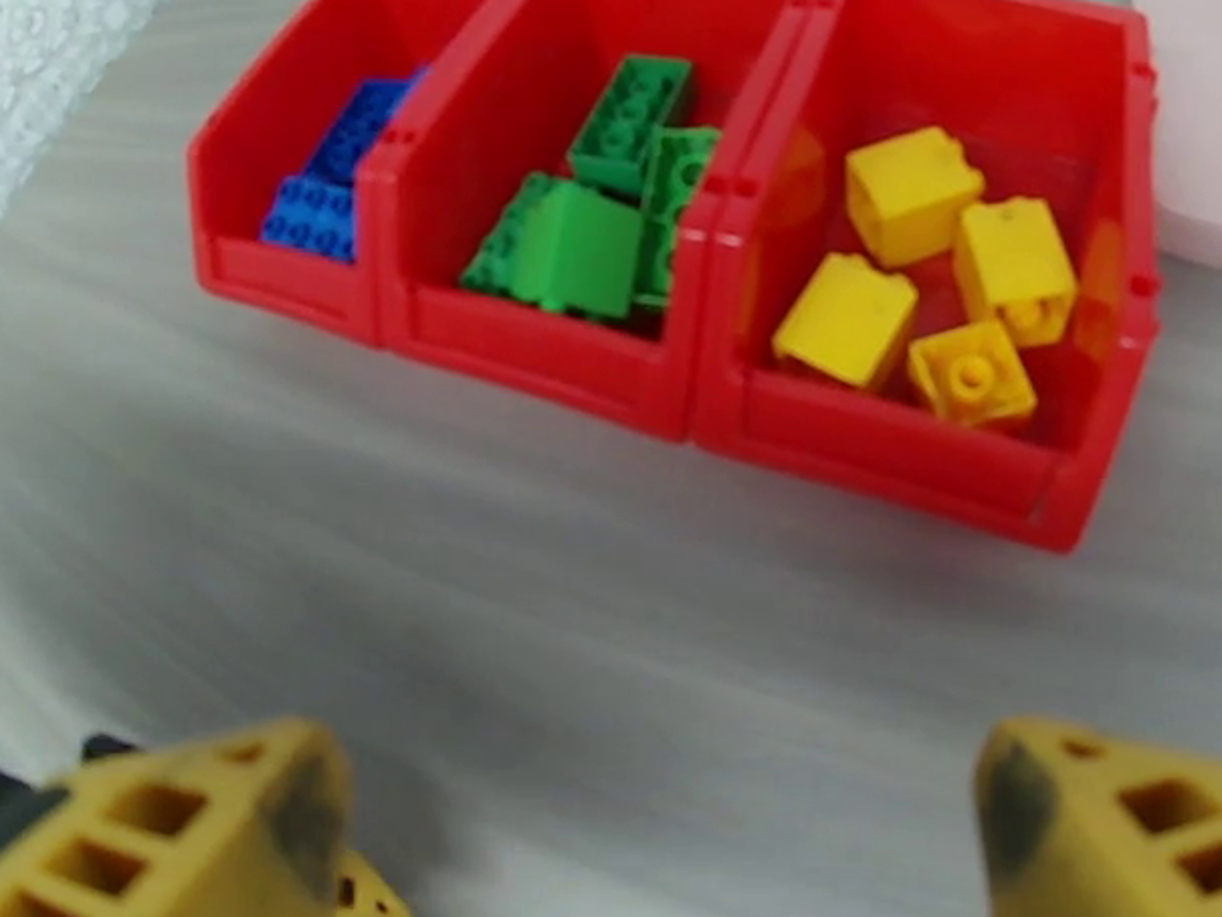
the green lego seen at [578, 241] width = 4.1 centimeters
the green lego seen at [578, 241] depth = 27.7 centimeters
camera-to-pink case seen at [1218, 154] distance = 26.7 centimeters
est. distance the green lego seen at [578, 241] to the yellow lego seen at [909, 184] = 11.4 centimeters
